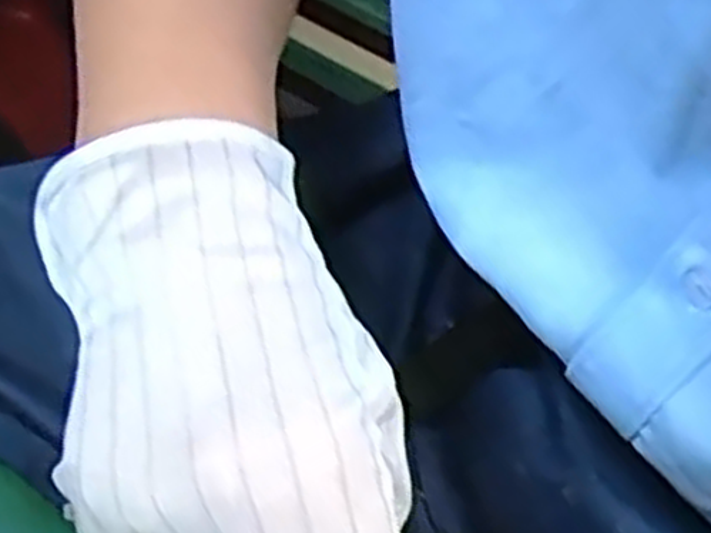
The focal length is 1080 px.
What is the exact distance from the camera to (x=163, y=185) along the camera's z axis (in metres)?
0.28

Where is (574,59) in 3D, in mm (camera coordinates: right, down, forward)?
(64, -60, 321)

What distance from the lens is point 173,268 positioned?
264mm

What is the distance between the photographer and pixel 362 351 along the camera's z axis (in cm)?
27.4

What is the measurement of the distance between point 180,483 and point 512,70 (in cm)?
16.7

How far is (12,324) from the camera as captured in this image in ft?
1.30

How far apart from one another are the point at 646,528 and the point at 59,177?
0.775 ft

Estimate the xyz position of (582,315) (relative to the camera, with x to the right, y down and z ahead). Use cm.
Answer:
(6.9, 1.5, 32.8)

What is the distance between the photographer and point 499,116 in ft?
1.12

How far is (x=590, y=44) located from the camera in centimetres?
31.5

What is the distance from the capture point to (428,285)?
0.47 metres

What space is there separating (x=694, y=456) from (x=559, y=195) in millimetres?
87

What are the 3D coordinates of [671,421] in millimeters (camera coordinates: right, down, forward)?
(91, 45, 312)

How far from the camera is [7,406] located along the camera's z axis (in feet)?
1.26

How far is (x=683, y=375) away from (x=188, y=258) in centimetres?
14.4

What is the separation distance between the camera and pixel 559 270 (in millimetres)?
334

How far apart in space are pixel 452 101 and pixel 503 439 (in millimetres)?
146

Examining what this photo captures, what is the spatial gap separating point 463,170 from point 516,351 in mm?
97
